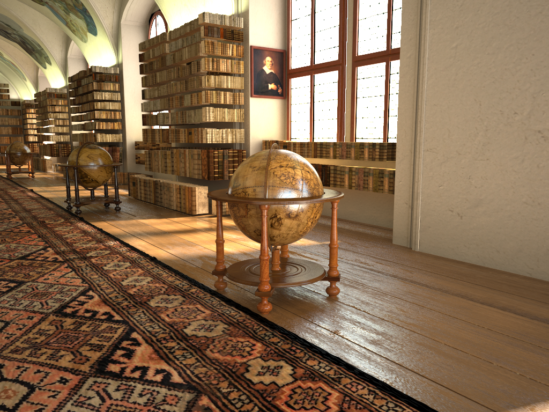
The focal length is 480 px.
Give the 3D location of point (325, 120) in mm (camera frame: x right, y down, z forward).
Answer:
(981, -1821, 9112)

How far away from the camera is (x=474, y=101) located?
5.52m

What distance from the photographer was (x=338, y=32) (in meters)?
8.62

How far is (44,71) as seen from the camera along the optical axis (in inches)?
961

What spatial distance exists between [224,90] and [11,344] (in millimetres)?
7761

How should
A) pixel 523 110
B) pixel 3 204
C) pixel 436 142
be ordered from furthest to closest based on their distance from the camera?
1. pixel 3 204
2. pixel 436 142
3. pixel 523 110

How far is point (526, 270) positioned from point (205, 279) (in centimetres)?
350

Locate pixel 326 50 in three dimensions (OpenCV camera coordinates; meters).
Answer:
(0.97, -3.10, 8.93)

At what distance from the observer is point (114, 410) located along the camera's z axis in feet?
8.44

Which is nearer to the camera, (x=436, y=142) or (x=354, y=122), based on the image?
(x=436, y=142)

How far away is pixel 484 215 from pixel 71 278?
4.68 m

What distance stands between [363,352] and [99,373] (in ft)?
5.76

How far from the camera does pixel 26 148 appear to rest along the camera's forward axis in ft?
61.0

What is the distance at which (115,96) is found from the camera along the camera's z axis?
51.6 ft

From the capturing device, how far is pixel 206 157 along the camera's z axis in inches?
364

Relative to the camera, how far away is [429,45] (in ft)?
19.5

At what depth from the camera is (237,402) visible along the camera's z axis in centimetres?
265

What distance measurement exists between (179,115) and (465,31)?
6419mm

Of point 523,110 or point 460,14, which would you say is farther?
point 460,14

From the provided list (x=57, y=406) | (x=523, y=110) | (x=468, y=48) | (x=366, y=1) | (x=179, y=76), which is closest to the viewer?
(x=57, y=406)

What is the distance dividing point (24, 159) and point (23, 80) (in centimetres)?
1398

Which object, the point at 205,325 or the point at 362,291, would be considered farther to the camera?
the point at 362,291

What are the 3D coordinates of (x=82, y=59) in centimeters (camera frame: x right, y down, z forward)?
(-898, -729, 2227)
